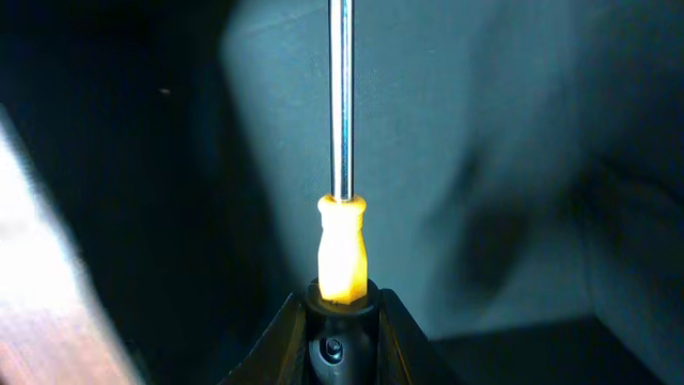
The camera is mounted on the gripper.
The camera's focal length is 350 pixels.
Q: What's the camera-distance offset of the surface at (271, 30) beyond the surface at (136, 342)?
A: Around 3.7cm.
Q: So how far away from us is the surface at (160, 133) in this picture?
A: Around 15.8cm.
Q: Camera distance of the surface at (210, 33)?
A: Around 15.7cm.
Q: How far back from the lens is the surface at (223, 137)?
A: Around 17.1cm.
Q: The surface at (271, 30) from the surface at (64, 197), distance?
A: Around 10.4cm.
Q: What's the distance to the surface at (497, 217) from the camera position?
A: Around 17.0cm.
